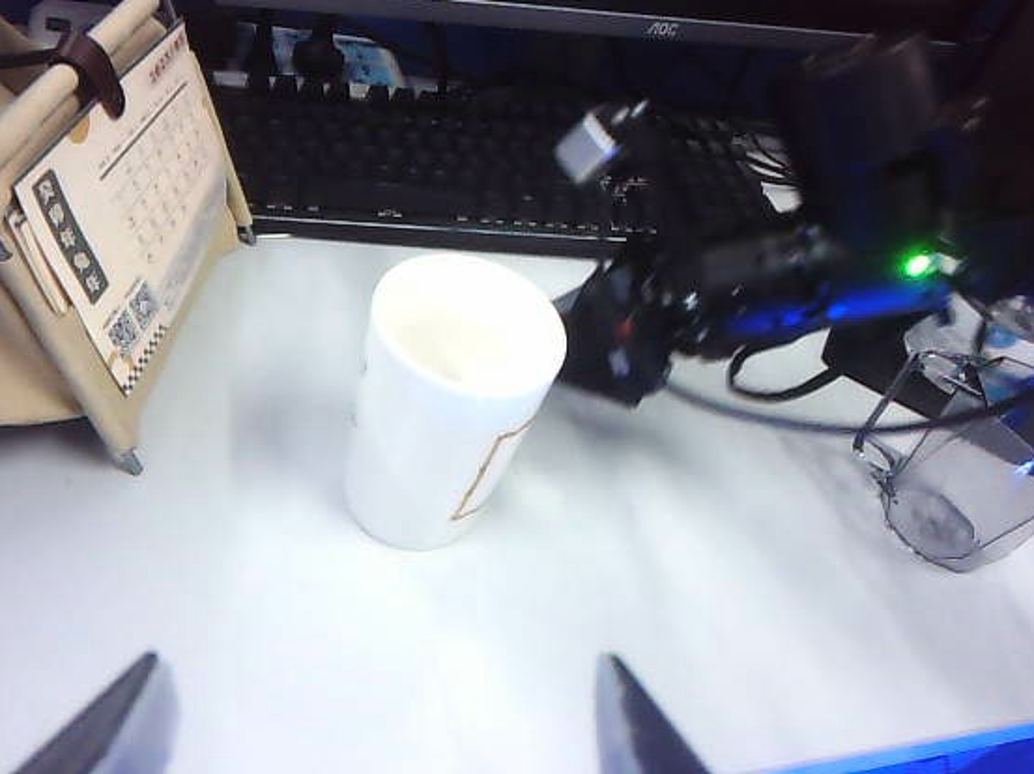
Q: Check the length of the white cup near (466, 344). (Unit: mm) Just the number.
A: 138
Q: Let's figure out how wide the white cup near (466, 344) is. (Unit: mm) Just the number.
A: 73
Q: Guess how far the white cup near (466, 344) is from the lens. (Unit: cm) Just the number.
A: 36.4
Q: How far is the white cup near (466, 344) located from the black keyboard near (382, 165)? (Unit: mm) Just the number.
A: 244
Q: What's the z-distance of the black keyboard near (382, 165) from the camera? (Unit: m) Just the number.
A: 0.571
